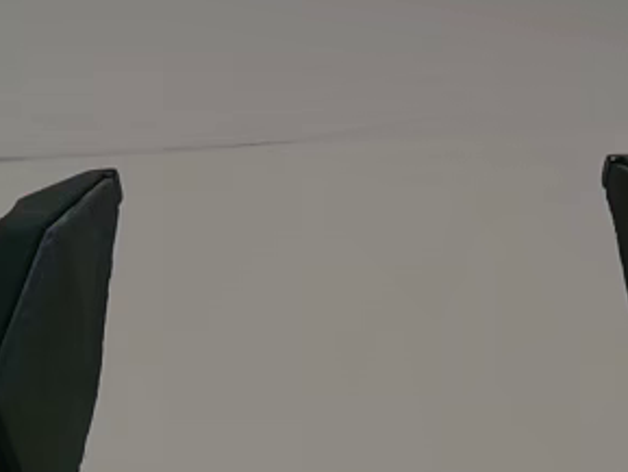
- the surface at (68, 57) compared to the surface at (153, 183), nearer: the surface at (153, 183)
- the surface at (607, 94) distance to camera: 520 mm
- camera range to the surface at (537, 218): 410 mm
